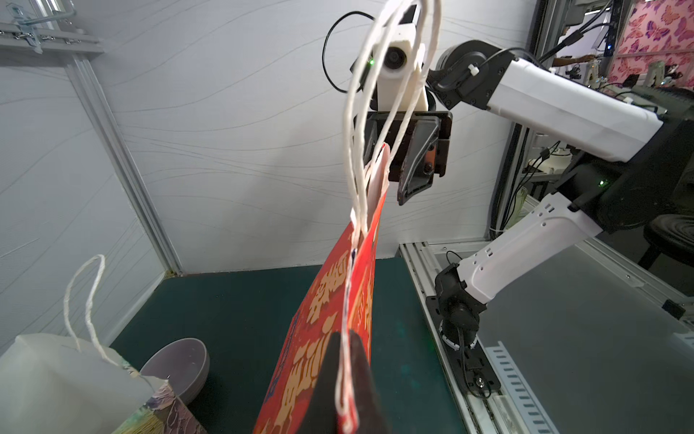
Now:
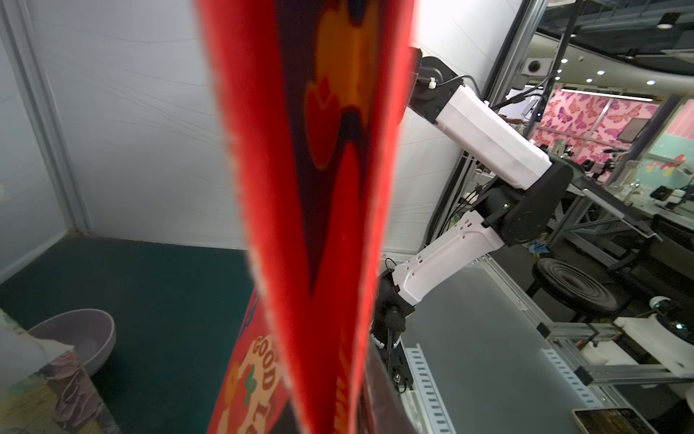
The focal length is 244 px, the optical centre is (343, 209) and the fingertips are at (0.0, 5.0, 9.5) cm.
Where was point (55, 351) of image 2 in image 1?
[157, 385]
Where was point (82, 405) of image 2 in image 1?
[184, 428]
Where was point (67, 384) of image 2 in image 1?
[168, 412]
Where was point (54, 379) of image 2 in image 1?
[158, 409]
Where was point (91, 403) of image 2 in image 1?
[191, 426]
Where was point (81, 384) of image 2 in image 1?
[180, 411]
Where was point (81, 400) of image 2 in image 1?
[182, 424]
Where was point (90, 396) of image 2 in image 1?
[189, 420]
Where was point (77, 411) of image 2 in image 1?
[181, 433]
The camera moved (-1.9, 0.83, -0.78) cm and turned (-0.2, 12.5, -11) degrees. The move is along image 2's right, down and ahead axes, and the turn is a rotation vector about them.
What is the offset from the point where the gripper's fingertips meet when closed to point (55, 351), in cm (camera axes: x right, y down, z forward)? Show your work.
In image 1: (157, 385)
Lens distortion: small
Without the rotation = (157, 385) rotated by (0.2, -12.5, 11) degrees = (13, 374)
Parallax in x = 13 − 55 = -42 px
Pixels from centre = 13 − 343 = -330 px
Depth = (focal length × move right − pixels from centre × move ahead) / parallax = (244 × (-1.9) − (-330) × (-0.78)) / (-42) = (-463.6 − 257.4) / (-42) = -721 / (-42) = 17.2 cm
Right of the camera ≈ -20.4 cm
Down from the camera ≈ 9.5 cm
From the fingertips = (right, down, depth) − fingertips = (-20.4, 9.5, 17.2) − (0.0, 5.0, 9.5) = (-20.4, 4.5, 7.7) cm
Would the fingertips close on that exact spot? no
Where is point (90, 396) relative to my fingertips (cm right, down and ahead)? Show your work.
In image 1: (189, 420)
Lens distortion: small, but non-square pixels can throw off triangulation
Depth by eye ≈ 19.8 cm
Right of the camera ≈ -20.6 cm
Down from the camera ≈ 14.3 cm
From the fingertips = (right, down, depth) − fingertips = (-20.6, 14.3, 19.8) − (0.0, 5.0, 9.5) = (-20.6, 9.3, 10.3) cm
Would the fingertips close on that exact spot? no
